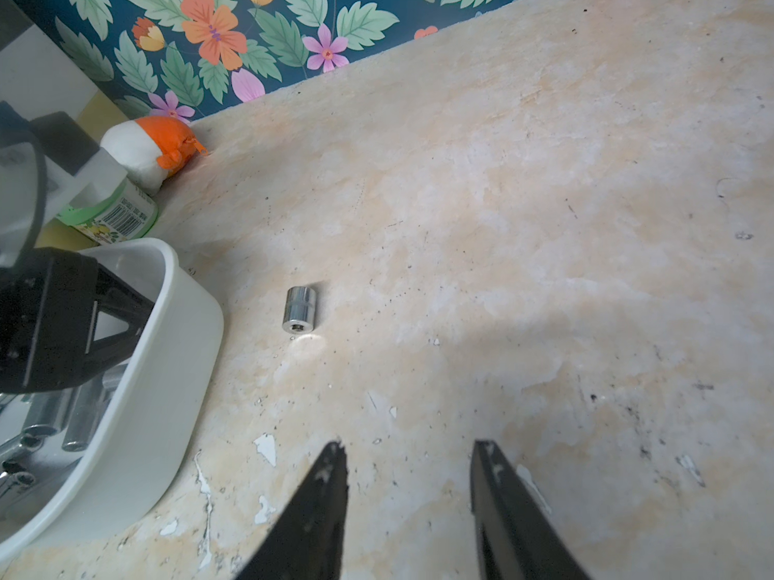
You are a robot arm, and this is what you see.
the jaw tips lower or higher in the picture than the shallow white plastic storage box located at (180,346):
Lower.
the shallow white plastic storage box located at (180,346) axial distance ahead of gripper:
0.101 metres.
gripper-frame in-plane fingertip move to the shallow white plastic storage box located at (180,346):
Left: 0.131 metres and down: 0.046 metres.
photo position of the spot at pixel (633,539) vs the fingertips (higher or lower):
Lower.
